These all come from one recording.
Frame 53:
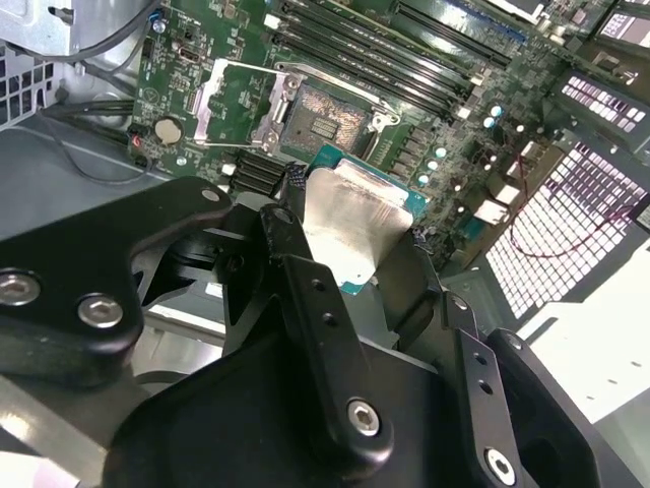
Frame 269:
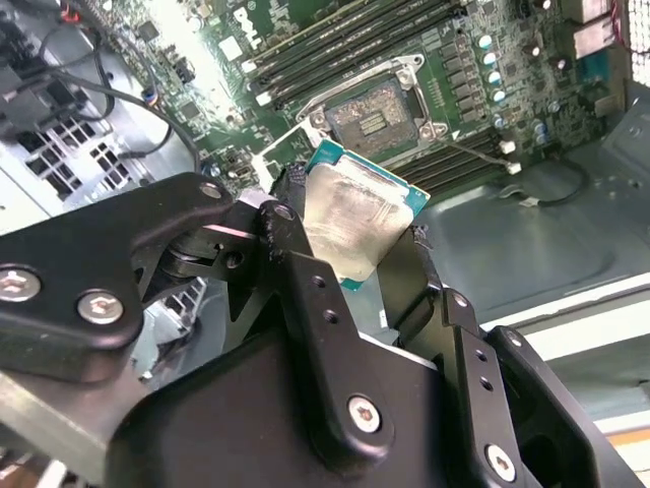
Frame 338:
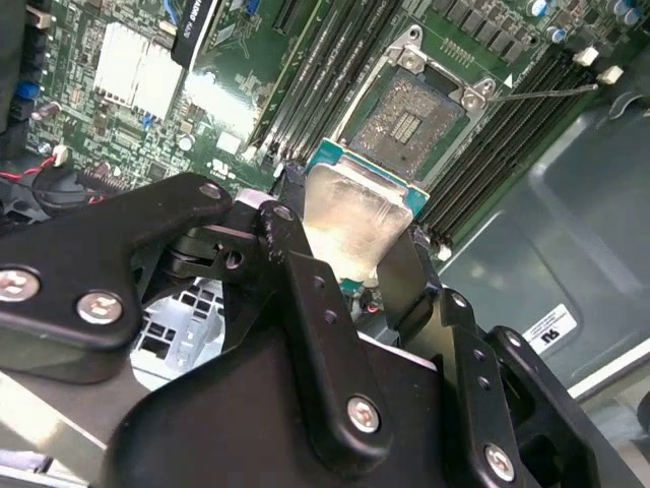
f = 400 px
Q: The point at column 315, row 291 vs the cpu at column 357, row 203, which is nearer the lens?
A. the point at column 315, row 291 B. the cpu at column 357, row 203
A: A
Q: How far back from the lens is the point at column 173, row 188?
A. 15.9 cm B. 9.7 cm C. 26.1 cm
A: B
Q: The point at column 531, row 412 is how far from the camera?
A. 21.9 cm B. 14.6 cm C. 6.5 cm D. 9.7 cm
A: D
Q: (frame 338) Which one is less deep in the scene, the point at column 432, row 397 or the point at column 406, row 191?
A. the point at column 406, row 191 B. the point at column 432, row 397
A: B
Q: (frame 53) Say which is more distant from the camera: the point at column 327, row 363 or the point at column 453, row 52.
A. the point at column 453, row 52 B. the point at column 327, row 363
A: A
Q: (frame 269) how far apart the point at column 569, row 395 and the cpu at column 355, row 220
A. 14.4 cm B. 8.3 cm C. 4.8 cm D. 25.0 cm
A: B
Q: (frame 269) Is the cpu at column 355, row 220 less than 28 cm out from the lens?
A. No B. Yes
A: B
